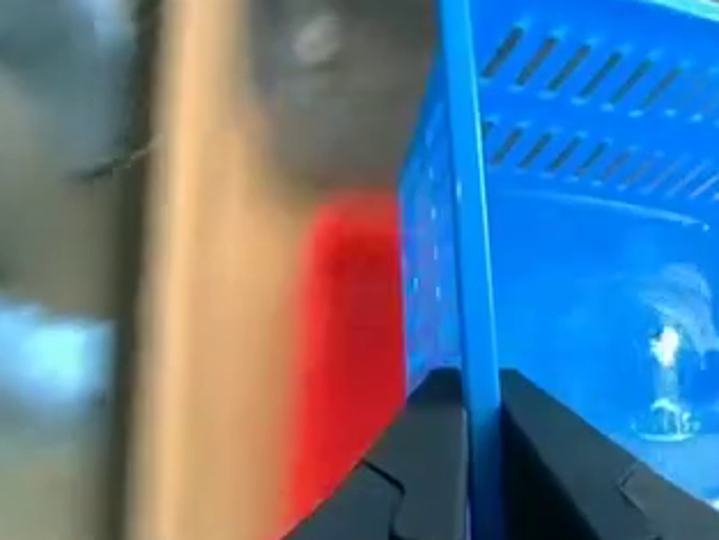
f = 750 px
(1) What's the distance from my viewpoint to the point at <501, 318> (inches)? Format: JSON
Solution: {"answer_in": 6.9}
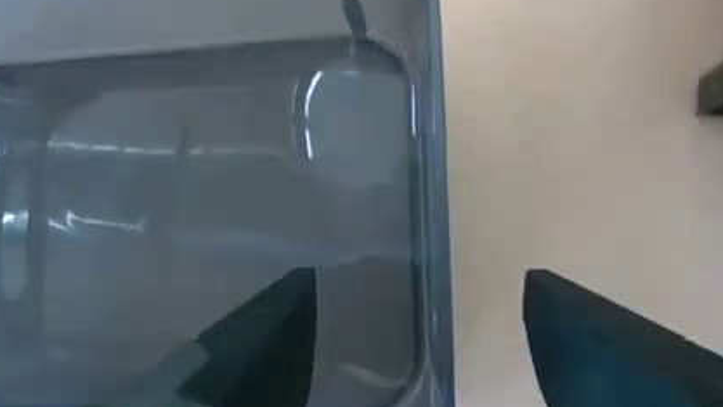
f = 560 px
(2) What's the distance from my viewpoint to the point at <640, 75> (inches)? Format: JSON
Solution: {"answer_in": 6.4}
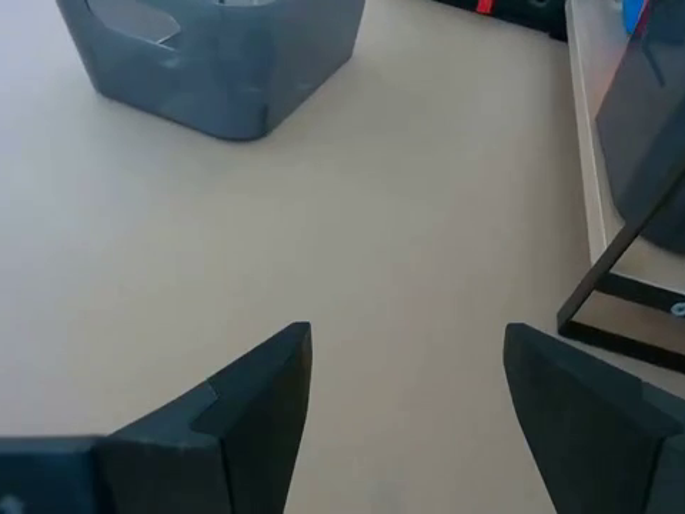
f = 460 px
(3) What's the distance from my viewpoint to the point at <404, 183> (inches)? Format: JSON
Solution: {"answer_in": 10.9}
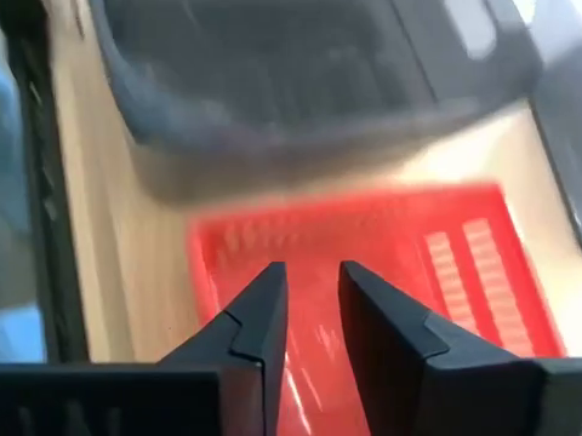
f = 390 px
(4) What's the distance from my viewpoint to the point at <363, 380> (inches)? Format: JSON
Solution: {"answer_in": 3.5}
